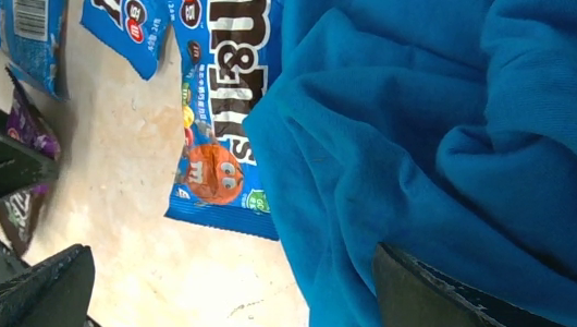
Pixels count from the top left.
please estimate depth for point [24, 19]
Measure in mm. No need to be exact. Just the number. 272
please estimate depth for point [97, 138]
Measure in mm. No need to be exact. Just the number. 294
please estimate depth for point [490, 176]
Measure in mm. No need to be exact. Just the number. 128
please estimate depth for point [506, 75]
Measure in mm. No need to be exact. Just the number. 124
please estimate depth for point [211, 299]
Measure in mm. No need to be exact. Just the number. 271
